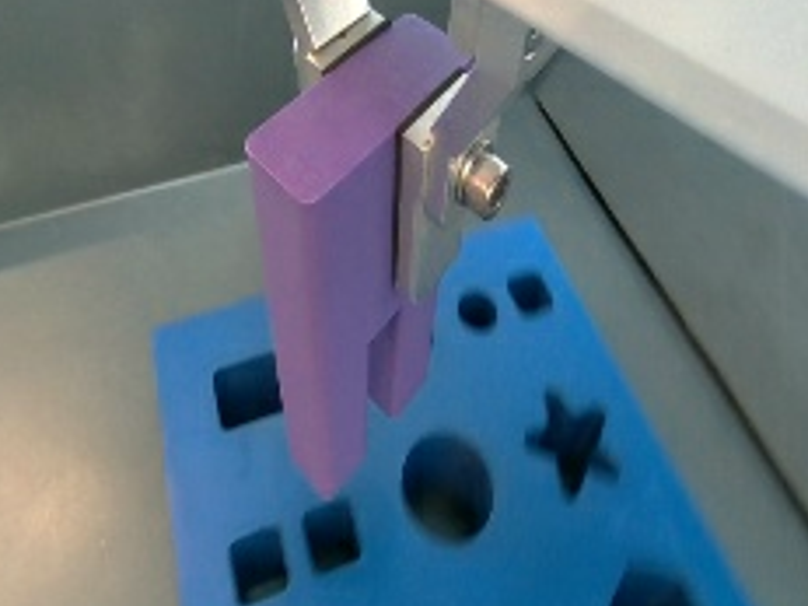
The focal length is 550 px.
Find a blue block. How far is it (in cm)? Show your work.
Pixel: (515, 583)
Edges: (179, 555), (690, 498)
Size in pixels = √((690 − 179)² + (555 − 498)²) = 514 px
Physical size ≈ 23.1 cm
Depth = focal length × physical size / size in pixels = 550 × 23.1 / 514 = 24.7 cm
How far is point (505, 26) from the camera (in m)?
0.099
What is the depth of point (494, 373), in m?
0.280
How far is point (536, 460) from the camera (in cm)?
25.8
